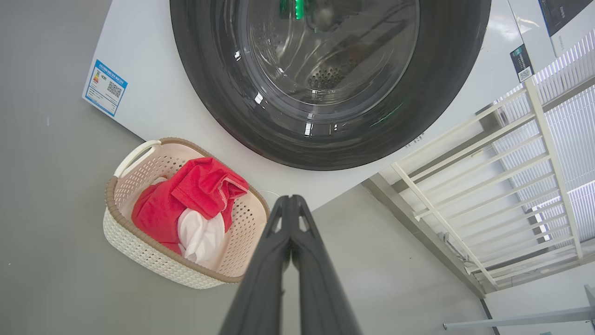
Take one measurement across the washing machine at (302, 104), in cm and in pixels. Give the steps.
Real span ≈ 81.4 cm
Edges: (92, 104), (486, 104)
Apparent span = 486 - 92 = 394 px
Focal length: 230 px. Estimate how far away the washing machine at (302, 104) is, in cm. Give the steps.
Distance = focal length · real span / apparent span = 230 · 81.4 / 394 = 47.5 cm
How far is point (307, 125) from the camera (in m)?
0.501
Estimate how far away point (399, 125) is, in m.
0.448
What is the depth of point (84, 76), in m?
0.497
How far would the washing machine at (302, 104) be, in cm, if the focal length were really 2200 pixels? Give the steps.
Distance = focal length · real span / apparent span = 2200 · 81.4 / 394 = 454.5 cm
